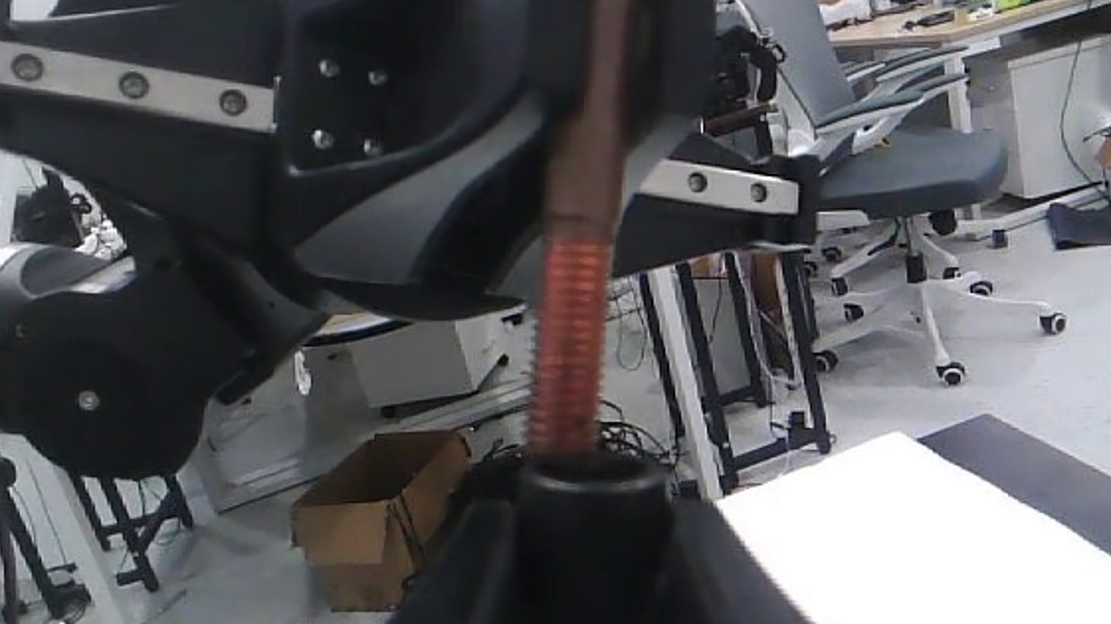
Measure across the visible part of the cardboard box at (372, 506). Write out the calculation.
True size ≈ 41.3 cm
Edge pixels: (328, 600), (407, 433)
Size in pixels = sqrt((407 - 328)^2 + (600 - 433)^2) = 185 px
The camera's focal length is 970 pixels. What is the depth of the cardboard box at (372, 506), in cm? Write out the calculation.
Distance = focal length * true size / size in pixels = 970 * 41.3 / 185 = 216.5 cm
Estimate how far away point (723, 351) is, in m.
2.557
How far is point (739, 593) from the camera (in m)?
0.093
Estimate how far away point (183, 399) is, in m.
0.307
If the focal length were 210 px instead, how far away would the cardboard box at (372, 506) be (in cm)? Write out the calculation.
Distance = focal length * true size / size in pixels = 210 * 41.3 / 185 = 46.9 cm
